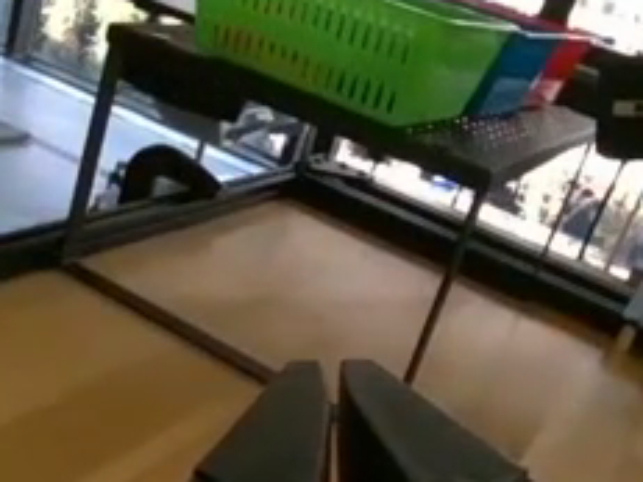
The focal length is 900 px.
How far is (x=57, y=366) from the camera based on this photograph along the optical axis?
441mm

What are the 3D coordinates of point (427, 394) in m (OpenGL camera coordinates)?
(0.061, -0.090, -0.538)

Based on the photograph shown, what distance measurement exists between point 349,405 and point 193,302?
470 millimetres

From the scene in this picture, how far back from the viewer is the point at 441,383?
1.822 ft

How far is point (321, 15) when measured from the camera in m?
0.446

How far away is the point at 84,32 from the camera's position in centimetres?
401.4

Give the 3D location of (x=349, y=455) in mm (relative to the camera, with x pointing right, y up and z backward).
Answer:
(3, -21, -89)

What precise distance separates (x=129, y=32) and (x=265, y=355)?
19.8 centimetres

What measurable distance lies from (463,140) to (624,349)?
322mm

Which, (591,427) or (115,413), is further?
(591,427)

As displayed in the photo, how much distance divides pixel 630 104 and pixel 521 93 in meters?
0.066

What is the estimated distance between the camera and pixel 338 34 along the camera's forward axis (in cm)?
44.5

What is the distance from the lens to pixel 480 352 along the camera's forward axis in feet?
2.032

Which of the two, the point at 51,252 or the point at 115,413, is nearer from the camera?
the point at 115,413

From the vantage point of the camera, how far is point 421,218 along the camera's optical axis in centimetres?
82.6

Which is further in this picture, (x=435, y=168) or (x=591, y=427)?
(x=591, y=427)

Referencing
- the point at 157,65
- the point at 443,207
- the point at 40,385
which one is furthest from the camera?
the point at 443,207

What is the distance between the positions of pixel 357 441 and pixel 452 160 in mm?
350

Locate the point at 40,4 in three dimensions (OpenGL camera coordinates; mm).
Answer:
(-1313, 1103, -4096)

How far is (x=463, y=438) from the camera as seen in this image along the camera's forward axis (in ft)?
0.274

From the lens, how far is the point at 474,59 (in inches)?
18.40

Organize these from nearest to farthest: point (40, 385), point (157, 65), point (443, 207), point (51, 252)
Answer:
1. point (40, 385)
2. point (157, 65)
3. point (51, 252)
4. point (443, 207)

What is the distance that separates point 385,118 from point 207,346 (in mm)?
165
